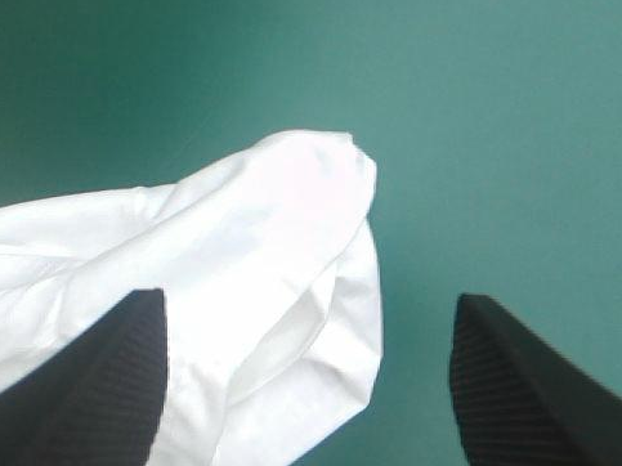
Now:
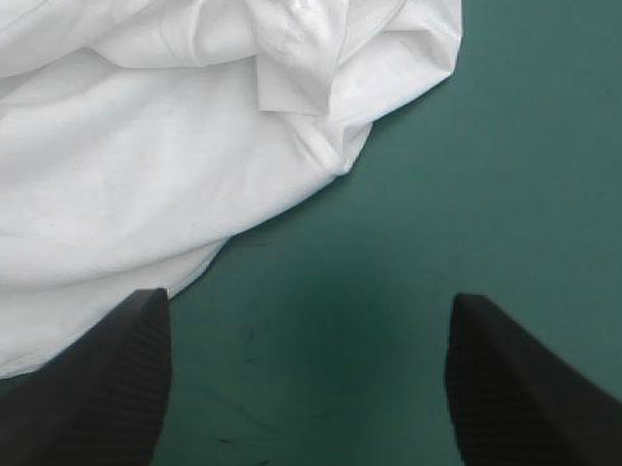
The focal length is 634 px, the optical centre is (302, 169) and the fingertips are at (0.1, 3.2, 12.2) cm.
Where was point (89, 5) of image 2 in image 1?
out of view
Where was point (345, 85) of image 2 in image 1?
[243, 422]
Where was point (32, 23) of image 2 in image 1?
out of view
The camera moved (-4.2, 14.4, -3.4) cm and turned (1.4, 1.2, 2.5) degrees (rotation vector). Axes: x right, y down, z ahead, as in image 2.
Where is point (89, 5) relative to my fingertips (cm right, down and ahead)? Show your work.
Match in image 1: out of view, so can't triangulate
Estimated depth ≈ 27.0 cm
Right of the camera = (x - centre x) * depth / focal length = (89 - 302) * 27.0 / 634 = -9.1 cm
Down from the camera = (y - centre y) * depth / focal length = (5 - 169) * 27.0 / 634 = -7.0 cm
From the fingertips = (right, down, depth) - fingertips = (-9.1, -7.0, 27.0) - (0.1, 3.2, 12.2) = (-9.2, -10.2, 14.8) cm
If I closed now, would that point be between the fingertips? no
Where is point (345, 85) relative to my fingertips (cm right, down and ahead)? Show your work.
Match in image 1: (243, 422)
Lens distortion: small
With the camera's turn undone = (243, 422) rotated by (-1.4, -1.2, -2.5) degrees = (240, 443)
Parallax in y = 443 - 85 = 358 px
Pixels from centre = 443 - 169 = 274 px
Depth = (focal length * move down - pixels from centre * move ahead) / parallax = (634 * 14.4 - 274 * (-3.4)) / 358 = (9129.6 - (-931.6)) / 358 = 10061.2 / 358 = 28.1 cm
Right of the camera = (x - centre x) * depth / focal length = (345 - 302) * 28.1 / 634 = 1.9 cm
Down from the camera = (y - centre y) * depth / focal length = (85 - 169) * 28.1 / 634 = -3.7 cm
From the fingertips = (right, down, depth) - fingertips = (1.9, -3.7, 28.1) - (0.1, 3.2, 12.2) = (1.8, -6.9, 15.9) cm
If I closed now, would that point be between the fingertips? no
